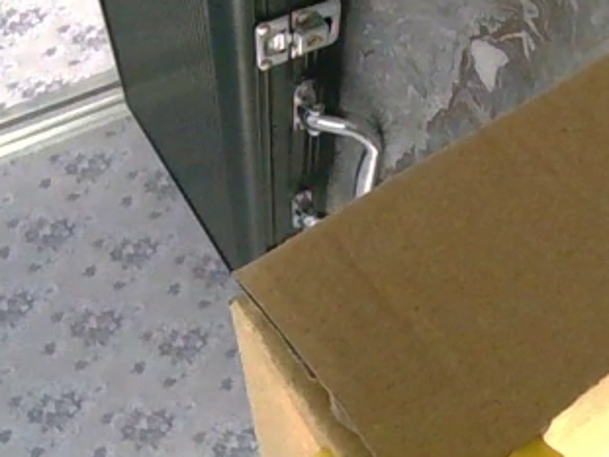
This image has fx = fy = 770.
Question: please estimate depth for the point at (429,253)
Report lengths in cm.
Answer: 9.6 cm

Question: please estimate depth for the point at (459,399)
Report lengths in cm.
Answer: 8.5 cm

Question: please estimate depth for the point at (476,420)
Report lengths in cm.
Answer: 8.3 cm

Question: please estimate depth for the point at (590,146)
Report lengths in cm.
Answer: 10.5 cm

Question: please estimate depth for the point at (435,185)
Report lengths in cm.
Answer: 10.3 cm

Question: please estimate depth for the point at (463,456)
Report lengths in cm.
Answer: 8.1 cm

